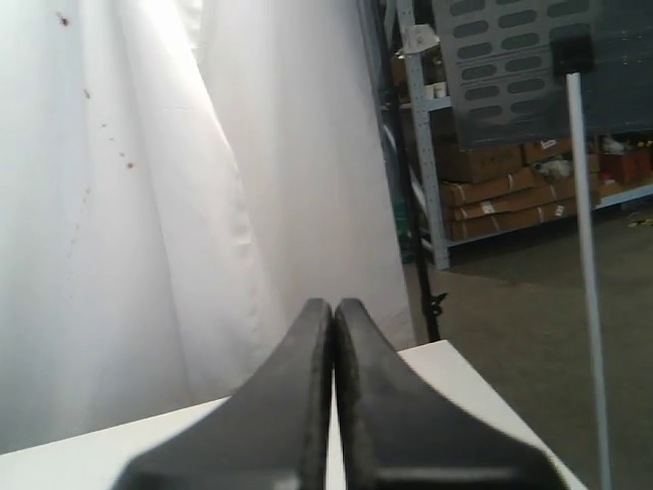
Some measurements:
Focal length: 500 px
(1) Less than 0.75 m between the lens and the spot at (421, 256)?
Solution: no
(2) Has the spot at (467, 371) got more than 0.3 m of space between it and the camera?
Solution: yes
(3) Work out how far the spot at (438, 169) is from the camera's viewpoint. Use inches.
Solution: 132.3 in
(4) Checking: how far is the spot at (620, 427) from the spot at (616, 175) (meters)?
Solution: 2.450 m
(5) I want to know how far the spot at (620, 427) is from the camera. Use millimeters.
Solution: 1561 mm
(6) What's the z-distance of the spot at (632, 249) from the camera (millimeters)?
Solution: 2995 mm
